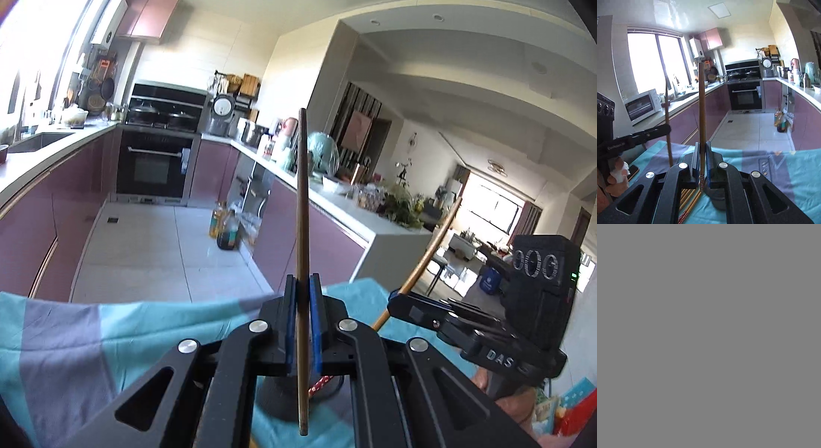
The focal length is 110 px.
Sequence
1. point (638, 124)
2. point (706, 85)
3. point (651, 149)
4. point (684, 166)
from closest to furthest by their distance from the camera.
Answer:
point (684, 166), point (651, 149), point (638, 124), point (706, 85)

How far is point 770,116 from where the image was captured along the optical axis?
2.037m

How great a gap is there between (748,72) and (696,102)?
5.100 feet

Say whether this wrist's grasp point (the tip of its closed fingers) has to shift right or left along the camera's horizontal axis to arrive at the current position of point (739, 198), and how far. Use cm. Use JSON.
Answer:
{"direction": "right", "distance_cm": 2.5}

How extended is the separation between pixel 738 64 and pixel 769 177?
263.8 centimetres

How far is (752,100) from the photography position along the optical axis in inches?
88.64

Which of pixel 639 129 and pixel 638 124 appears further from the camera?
pixel 638 124

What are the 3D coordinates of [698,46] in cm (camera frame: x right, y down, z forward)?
(-22.3, -165.3, 227.9)

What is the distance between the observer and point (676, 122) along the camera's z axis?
997 mm

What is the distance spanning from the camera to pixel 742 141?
1.528 metres

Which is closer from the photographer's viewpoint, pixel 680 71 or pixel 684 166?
pixel 684 166

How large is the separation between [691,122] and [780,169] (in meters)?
1.076

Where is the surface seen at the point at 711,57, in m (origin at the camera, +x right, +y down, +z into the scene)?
(0.103, -1.517, 2.650)

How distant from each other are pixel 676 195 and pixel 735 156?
1.194 ft

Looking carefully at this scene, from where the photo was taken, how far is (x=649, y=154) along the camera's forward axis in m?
0.462

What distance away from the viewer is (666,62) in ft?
5.742

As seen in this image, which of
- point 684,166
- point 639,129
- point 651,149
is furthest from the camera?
point 639,129

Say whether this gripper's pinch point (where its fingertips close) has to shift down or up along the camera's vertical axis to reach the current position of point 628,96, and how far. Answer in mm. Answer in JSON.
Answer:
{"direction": "up", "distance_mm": 247}

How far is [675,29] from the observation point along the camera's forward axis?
1710 mm

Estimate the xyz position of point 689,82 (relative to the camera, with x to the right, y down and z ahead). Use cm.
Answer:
(-45.3, -69.4, 240.4)

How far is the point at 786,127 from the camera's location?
1394mm

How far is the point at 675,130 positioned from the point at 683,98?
0.840m

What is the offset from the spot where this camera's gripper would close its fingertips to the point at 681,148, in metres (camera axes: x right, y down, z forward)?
(-0.130, 0.136, 0.367)

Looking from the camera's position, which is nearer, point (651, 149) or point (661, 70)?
point (651, 149)

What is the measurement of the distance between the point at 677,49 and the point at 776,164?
256.9 cm

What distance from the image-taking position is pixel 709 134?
65.29 inches

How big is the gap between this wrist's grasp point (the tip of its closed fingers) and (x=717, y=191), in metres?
0.207
